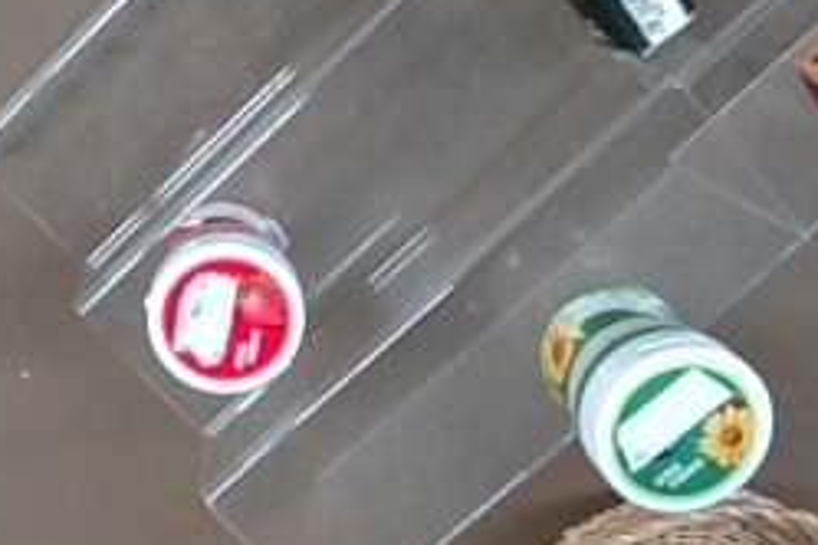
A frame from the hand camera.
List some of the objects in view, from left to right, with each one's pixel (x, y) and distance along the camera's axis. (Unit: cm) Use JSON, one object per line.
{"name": "white round container", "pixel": [225, 306], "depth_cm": 41.3}
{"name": "white round container", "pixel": [665, 412], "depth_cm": 37.5}

